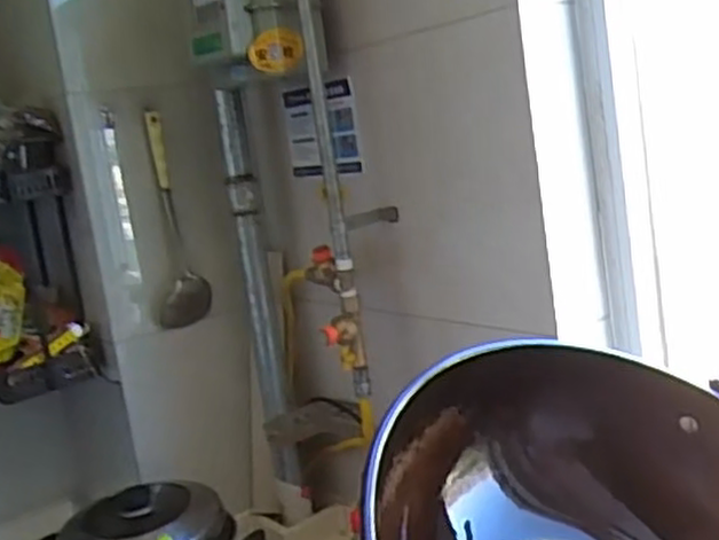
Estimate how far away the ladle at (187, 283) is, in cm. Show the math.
Edge pixels: (156, 111), (172, 329)
Real size ≈ 35.7 cm
Size in the image = √((172 - 156)² + (329 - 111)²) = 219 px
Focal length ≈ 810 px
Distance from the camera = focal length · real size / size in the image = 810 · 35.7 / 219 = 132.0 cm
